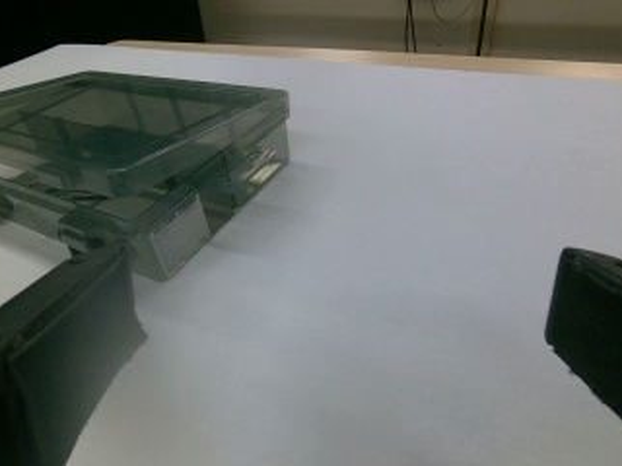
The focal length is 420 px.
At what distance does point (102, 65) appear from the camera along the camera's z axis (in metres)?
0.512

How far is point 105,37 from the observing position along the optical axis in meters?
1.065

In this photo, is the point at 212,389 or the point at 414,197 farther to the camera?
the point at 414,197

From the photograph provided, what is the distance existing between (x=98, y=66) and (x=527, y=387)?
0.557 meters

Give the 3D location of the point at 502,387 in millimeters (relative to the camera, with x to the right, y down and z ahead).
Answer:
(68, 55, 150)

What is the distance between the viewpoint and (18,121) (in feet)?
0.972

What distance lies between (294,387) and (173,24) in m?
1.351

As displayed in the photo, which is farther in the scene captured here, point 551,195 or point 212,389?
point 551,195

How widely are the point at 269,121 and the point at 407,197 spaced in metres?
0.091

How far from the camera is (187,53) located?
0.506m

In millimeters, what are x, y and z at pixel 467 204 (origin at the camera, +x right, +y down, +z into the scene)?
(85, -15, 231)

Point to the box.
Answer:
[103, 146]

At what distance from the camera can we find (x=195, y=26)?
4.374 ft

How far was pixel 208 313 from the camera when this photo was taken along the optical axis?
190mm

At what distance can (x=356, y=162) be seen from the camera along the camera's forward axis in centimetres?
27.8

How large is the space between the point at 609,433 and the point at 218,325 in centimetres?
14.6

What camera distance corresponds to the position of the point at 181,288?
0.205 m

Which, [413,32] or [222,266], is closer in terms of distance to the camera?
[222,266]

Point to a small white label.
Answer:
(179, 232)
